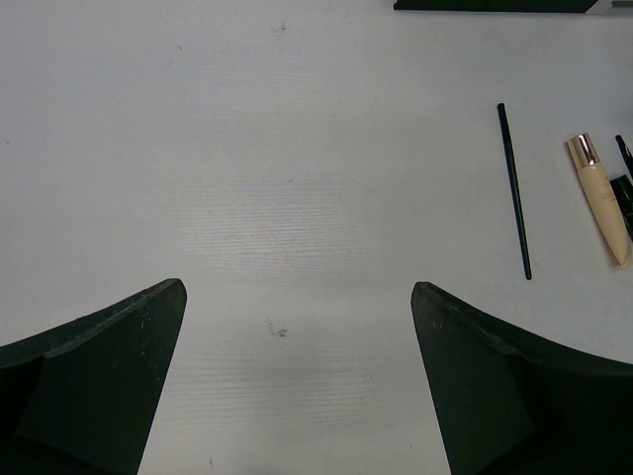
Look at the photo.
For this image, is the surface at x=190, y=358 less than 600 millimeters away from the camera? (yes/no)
yes
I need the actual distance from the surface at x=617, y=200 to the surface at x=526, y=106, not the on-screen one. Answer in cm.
11.7 centimeters
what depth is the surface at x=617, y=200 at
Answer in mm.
343 millimeters
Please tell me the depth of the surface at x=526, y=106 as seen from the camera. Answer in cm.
35.6 centimeters
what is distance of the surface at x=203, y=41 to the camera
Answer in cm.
34.7 centimeters
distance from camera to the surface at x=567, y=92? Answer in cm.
36.0 centimeters
